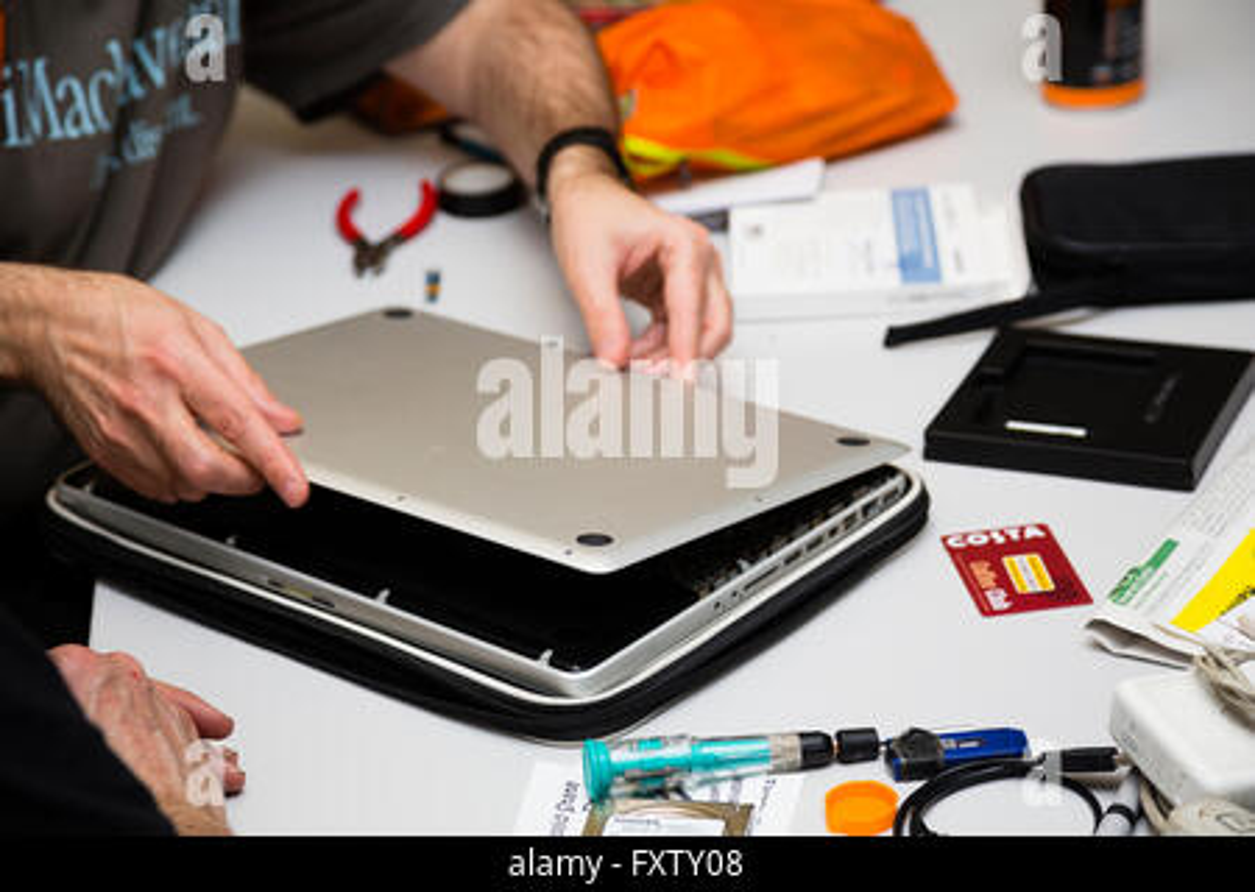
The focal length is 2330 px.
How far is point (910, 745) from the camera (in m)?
1.067
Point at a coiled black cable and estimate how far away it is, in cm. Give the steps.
Location: (1005, 773)
Opposite edges: (899, 809), (1116, 756)
Size in pixels = √((1116 − 899)² + (809 − 756)²) = 223 px
Real size ≈ 10.0 cm
Distance = focal length × real size ÷ size in pixels = 2330 × 10.0 ÷ 223 = 104.5 cm
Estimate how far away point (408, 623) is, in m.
1.129
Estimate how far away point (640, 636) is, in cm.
111.0
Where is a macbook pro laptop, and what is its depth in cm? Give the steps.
Location: (517, 503)
Opposite edges: (48, 503), (918, 511)
Size in pixels = √((918 − 48)² + (511 − 503)²) = 870 px
Real size ≈ 44.0 cm
Distance = focal length × real size ÷ size in pixels = 2330 × 44.0 ÷ 870 = 117.8 cm
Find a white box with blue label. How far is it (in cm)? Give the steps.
Location: (871, 255)
Opposite edges: (729, 260), (1022, 246)
Size in pixels = √((1022 − 729)² + (260 − 246)²) = 293 px
Real size ≈ 19.4 cm
Distance = focal length × real size ÷ size in pixels = 2330 × 19.4 ÷ 293 = 154.3 cm
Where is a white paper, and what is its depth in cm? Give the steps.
Location: (573, 801)
Opposite edges: (522, 801), (796, 801)
Size in pixels = 796 − 522 = 274 px
Real size ≈ 12.5 cm
Distance = focal length × real size ÷ size in pixels = 2330 × 12.5 ÷ 274 = 106.3 cm
